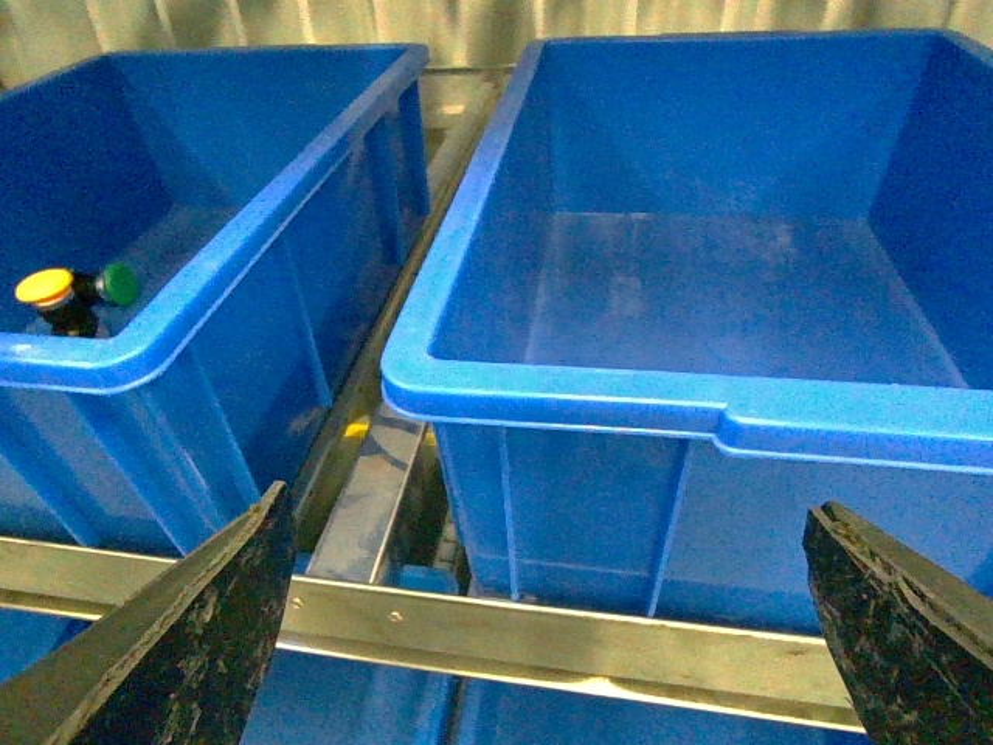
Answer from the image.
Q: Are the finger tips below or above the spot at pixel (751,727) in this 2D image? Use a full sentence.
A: The finger tips appear above the spot at pixel (751,727) in the 2D image.
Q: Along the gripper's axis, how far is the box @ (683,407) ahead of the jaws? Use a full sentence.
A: Looking down the gripper's axis, the fingertips are behind the box @ (683,407) by 8.9 centimetres.
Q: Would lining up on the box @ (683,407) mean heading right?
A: Yes
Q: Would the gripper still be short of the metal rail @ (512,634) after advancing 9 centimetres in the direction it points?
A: Yes
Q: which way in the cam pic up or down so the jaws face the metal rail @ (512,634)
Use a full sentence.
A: The gripper, to aim squarely at the metal rail @ (512,634), must move in the image down.
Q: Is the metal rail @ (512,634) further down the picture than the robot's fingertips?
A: Yes.
